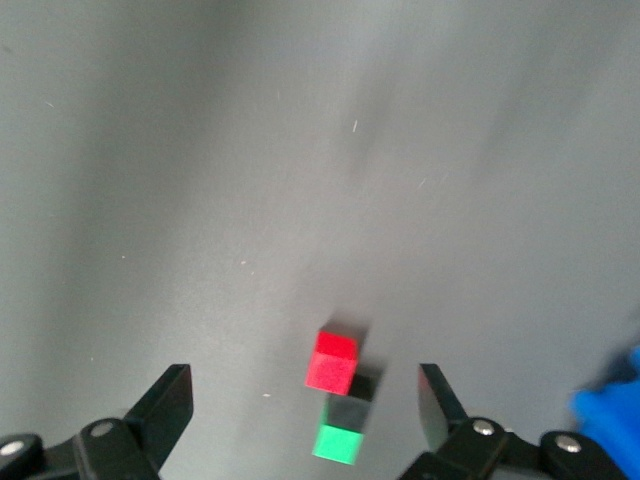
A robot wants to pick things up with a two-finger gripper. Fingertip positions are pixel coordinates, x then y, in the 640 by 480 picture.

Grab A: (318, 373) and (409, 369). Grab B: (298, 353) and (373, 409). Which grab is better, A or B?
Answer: B

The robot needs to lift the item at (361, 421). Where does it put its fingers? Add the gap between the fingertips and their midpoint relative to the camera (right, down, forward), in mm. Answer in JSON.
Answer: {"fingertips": [[295, 397], [396, 394]], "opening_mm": 85, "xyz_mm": [19, 130, 324]}

